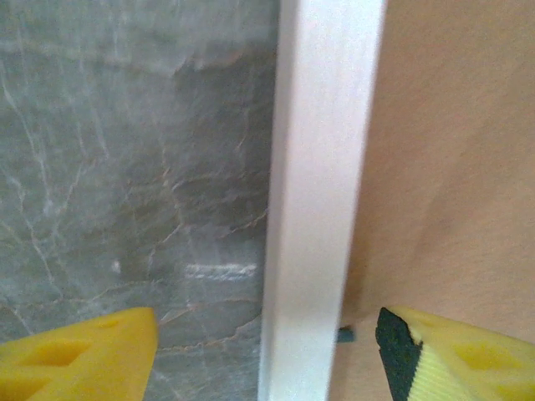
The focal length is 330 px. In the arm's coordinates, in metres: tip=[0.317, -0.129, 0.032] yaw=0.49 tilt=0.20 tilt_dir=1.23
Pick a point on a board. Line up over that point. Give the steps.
Board: at (451, 167)
Going straight down, the gripper lands at: (267, 322)
Gap right in the picture ≈ 0.065 m
Gap up in the picture ≈ 0.038 m
Picture right, in the arm's axes = (cos(yaw), sin(yaw)) = (cos(0.49), sin(0.49)) = (0.882, 0.471)
Picture up, in the arm's axes = (-sin(yaw), cos(yaw)) = (-0.471, 0.882)
Move = gap right × picture right + gap up × picture up = 0.065 × (0.882, 0.471) + 0.038 × (-0.471, 0.882) = (0.039, 0.064) m
New position = tip + move = (0.317, -0.129) + (0.039, 0.064) = (0.356, -0.065) m
Length of the move = √(0.039² + 0.064²) = 0.075 m
Lined up to begin with (within 0.02 m)? 0.075 ≥ 0.02, so no
